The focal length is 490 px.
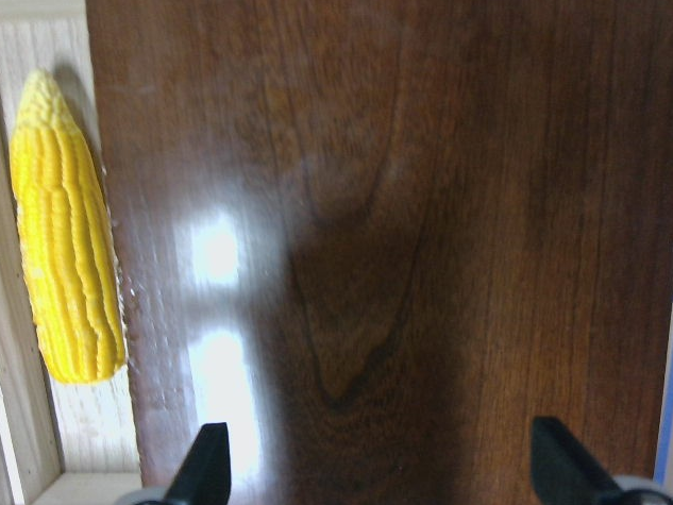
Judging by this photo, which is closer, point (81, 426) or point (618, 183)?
point (618, 183)

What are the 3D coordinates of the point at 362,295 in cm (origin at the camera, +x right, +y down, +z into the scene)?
(1.2, 2.0, 22.8)

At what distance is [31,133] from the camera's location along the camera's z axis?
26.5 cm

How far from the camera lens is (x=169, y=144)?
21.5cm

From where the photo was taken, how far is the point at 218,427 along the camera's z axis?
0.139 m

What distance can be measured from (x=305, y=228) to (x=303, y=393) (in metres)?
0.081

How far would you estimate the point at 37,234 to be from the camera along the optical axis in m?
0.268

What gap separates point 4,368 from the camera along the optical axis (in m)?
0.308

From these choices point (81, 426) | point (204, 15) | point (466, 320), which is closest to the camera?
point (204, 15)

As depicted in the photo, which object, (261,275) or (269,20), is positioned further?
(261,275)

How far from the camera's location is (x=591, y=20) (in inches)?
8.16

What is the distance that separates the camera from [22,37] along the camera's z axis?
29.7 cm

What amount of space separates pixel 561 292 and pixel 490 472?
0.097 meters

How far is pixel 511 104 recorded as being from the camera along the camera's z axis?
0.698 feet

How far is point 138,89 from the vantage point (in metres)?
0.211

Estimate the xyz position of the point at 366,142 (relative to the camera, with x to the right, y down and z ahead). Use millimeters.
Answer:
(13, -48, 215)

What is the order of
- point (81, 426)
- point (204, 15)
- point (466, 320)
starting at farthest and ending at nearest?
point (81, 426)
point (466, 320)
point (204, 15)

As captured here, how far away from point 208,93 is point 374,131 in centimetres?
7.3

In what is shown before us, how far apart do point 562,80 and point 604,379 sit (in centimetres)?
14.1

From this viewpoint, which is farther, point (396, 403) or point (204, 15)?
point (396, 403)

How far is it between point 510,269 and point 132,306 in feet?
0.575

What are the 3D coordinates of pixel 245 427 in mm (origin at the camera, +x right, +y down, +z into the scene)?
(-45, 86, 241)

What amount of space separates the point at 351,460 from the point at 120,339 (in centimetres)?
15.1
